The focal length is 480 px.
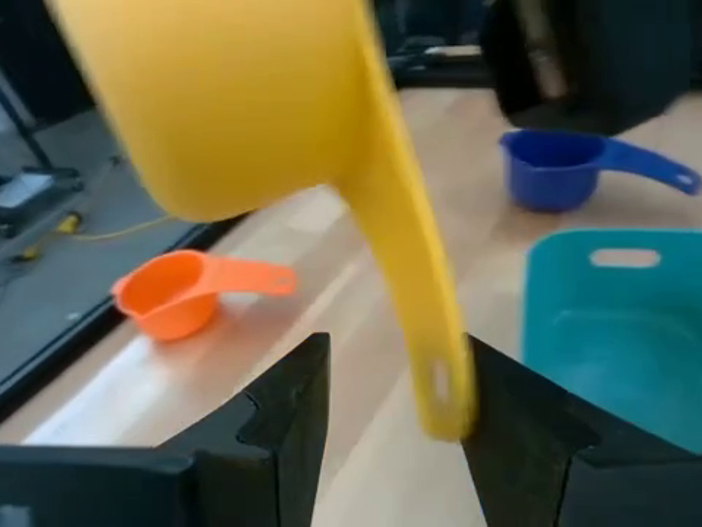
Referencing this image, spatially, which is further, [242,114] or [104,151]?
[104,151]

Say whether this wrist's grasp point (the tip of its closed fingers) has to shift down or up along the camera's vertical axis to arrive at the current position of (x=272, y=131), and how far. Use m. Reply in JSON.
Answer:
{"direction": "up", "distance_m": 0.045}

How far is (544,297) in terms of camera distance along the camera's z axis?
0.908 ft

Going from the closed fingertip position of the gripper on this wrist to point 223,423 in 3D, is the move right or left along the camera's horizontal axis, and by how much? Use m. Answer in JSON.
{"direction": "left", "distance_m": 0.026}

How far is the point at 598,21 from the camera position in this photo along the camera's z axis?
10.1cm

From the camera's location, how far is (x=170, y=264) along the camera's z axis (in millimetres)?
386

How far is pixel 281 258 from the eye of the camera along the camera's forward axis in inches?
16.54

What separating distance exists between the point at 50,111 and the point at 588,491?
428.5 cm

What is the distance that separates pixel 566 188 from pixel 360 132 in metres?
0.321

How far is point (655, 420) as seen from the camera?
236 mm

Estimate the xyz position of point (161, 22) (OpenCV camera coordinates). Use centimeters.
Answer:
(-3.1, -4.0, 7.7)

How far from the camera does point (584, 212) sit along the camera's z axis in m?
0.381

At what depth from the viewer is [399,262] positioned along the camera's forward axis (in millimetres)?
98

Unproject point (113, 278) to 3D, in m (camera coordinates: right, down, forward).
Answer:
(-1.074, 0.069, 2.111)

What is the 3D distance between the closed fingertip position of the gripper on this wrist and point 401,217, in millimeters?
33

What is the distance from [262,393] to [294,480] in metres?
0.014

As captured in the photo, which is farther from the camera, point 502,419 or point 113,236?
point 113,236

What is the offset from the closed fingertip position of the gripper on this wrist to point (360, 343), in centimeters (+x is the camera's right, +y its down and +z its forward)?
(-0.2, 3.4, 21.3)

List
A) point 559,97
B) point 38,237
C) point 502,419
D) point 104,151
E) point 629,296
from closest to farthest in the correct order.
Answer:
point 502,419 → point 559,97 → point 629,296 → point 38,237 → point 104,151

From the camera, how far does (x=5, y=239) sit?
8.729 feet

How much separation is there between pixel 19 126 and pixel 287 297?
3600 millimetres

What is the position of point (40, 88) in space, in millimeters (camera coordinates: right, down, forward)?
(-2216, -1246, 3317)

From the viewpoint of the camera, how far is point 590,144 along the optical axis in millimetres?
373

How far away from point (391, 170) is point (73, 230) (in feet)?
9.662

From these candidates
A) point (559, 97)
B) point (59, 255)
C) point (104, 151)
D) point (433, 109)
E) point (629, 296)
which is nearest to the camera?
point (559, 97)

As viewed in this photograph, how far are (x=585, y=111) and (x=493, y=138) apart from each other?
0.415 metres

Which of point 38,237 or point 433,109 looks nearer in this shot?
point 433,109
